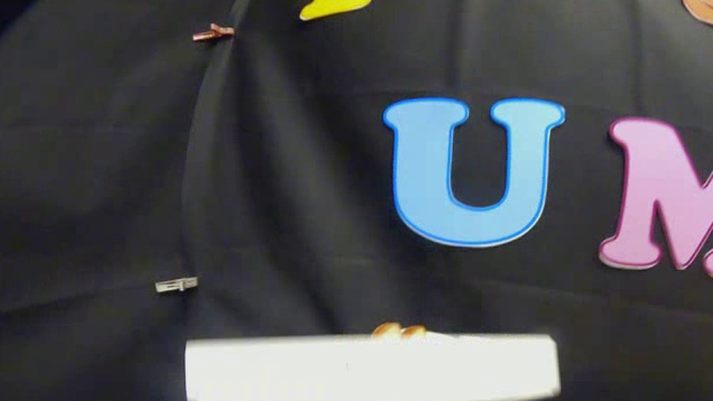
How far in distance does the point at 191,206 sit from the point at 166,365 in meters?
0.44

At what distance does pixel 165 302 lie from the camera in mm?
780

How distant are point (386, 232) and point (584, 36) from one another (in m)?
0.60

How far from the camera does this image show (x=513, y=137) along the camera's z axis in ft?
2.01

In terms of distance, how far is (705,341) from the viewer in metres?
0.39

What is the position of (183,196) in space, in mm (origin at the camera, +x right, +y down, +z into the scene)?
(-434, -36, 859)

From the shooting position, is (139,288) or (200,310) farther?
(200,310)

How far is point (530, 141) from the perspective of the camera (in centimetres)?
59.8

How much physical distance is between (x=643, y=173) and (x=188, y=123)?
0.99 meters

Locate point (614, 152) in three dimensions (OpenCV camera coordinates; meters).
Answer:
(0.428, -0.122, 0.523)

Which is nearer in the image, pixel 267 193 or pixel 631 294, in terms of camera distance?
pixel 631 294

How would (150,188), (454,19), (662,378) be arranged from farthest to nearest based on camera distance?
1. (150,188)
2. (454,19)
3. (662,378)

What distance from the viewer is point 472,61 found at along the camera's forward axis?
654 millimetres

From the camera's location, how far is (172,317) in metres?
0.79

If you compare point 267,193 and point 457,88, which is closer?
point 457,88

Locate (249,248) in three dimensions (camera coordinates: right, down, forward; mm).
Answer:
(-255, 114, 843)

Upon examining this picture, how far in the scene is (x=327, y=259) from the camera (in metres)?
0.76

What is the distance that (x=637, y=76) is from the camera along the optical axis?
50.2cm

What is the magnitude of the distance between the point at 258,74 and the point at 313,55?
0.15 meters

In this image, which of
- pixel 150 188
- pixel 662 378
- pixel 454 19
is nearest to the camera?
pixel 662 378

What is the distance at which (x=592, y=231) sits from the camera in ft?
1.75

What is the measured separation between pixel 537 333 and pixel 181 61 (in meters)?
1.08

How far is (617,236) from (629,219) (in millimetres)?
41
